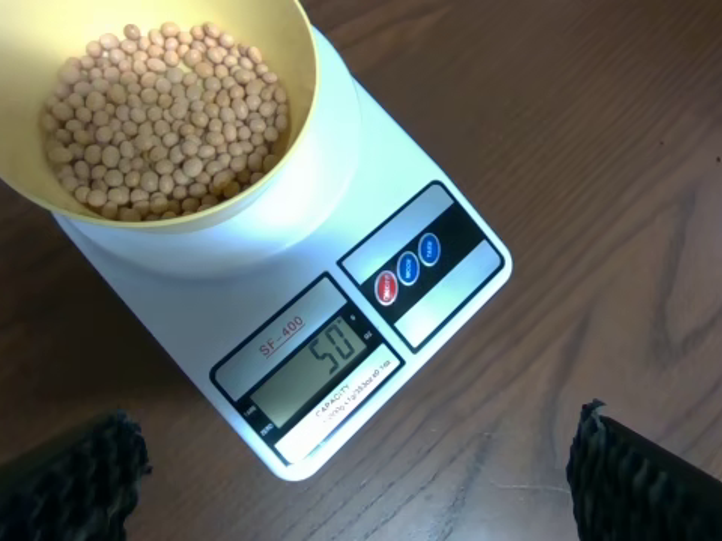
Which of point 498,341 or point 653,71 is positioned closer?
point 498,341

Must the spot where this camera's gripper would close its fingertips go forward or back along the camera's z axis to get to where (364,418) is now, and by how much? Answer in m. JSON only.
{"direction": "forward", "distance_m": 0.120}

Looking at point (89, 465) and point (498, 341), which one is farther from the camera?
point (498, 341)

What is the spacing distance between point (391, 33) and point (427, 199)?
117 millimetres

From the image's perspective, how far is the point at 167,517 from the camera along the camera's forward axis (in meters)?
0.20

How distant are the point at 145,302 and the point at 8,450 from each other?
0.276ft

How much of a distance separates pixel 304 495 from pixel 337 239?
0.379 ft

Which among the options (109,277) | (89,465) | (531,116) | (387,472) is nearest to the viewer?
(89,465)

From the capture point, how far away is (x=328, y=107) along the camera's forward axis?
0.23 meters

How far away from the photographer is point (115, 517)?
0.09 metres

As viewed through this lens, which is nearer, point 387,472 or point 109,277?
point 109,277

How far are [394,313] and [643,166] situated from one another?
189 millimetres

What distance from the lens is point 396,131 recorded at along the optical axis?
0.25 meters

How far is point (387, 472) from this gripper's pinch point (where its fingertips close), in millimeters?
142

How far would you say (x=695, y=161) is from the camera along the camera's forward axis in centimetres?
30.2

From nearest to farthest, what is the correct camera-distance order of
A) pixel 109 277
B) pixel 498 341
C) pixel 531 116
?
pixel 109 277 → pixel 498 341 → pixel 531 116

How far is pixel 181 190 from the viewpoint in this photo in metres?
0.19

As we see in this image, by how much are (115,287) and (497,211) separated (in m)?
0.19

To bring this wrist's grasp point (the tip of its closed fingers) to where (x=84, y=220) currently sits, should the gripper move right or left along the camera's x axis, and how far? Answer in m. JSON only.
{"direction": "left", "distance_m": 0.085}

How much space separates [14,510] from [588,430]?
0.10 metres

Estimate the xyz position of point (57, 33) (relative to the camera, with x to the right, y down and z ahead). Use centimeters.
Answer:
(-11.5, -9.0, 18.5)

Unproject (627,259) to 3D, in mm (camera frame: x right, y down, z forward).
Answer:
(151, -6, 275)

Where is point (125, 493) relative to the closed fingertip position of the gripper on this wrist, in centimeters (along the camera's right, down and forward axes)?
(-4.7, 1.1, 0.2)

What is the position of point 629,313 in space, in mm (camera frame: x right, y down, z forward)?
(147, 24, 266)

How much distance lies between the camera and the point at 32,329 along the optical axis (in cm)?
21.6

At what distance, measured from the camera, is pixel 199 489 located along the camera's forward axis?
0.689 ft

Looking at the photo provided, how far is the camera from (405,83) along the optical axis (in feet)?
0.92
